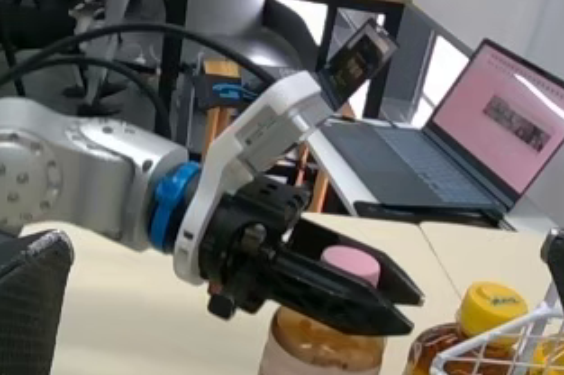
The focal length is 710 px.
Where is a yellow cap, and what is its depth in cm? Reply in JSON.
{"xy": [491, 305], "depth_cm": 35.0}
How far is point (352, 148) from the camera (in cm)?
119.8
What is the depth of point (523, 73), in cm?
118.0
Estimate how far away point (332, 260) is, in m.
0.354
